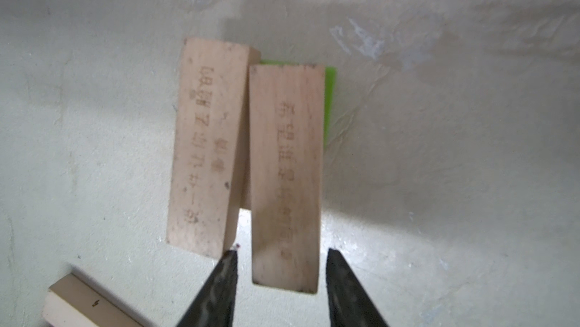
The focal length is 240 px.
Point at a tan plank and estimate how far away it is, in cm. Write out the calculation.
Location: (287, 89)
Edges: (281, 288), (287, 66)
Apparent size = sqrt((287 - 281)^2 + (288 - 66)^2) = 222 px
Real size: about 7.4 cm
Distance = focal length * real size / apparent size = 240 * 7.4 / 222 = 8.0 cm
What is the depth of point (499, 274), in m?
0.113
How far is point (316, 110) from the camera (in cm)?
7.8
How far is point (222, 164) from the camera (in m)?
0.088
